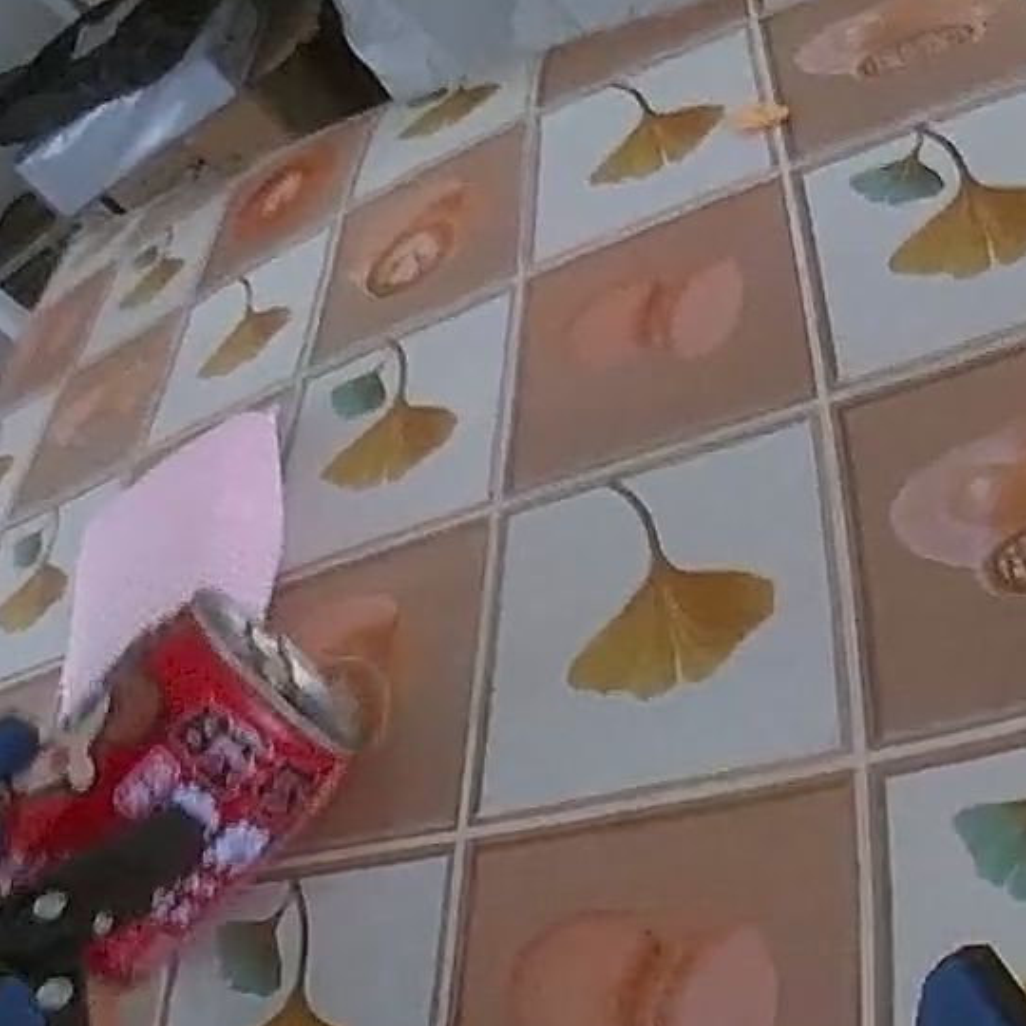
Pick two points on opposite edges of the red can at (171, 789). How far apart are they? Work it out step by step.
True span: about 5.7 cm
Edges: (82, 705), (253, 867)
Span in the image = sqrt((253 - 82)^2 + (867 - 705)^2) = 236 px
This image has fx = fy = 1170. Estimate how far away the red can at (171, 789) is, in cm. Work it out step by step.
Depth = focal length * true span / span in the image = 1170 * 5.7 / 236 = 28.3 cm
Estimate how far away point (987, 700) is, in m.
0.212
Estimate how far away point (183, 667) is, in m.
0.265
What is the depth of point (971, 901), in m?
0.195
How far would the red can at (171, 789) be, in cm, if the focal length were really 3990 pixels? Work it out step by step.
Depth = focal length * true span / span in the image = 3990 * 5.7 / 236 = 96.4 cm
